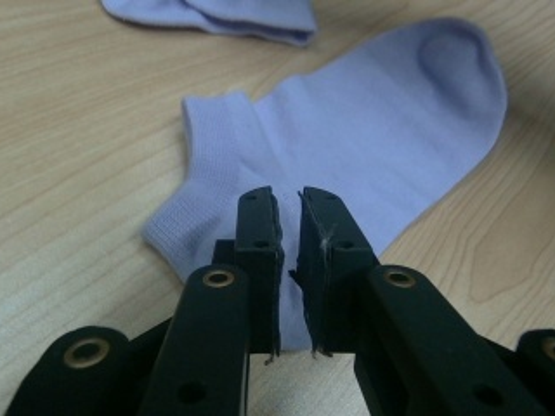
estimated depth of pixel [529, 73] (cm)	24.1
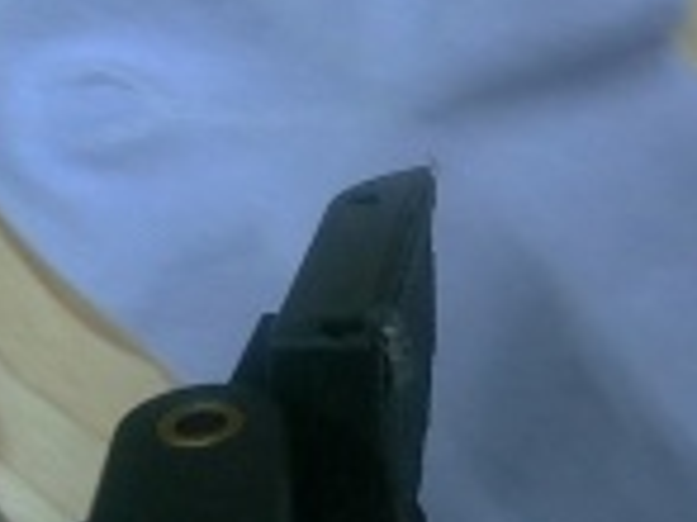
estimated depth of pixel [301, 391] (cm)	7.5
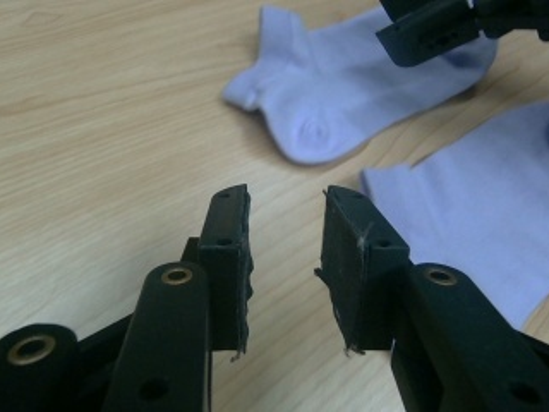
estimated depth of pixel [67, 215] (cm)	14.1
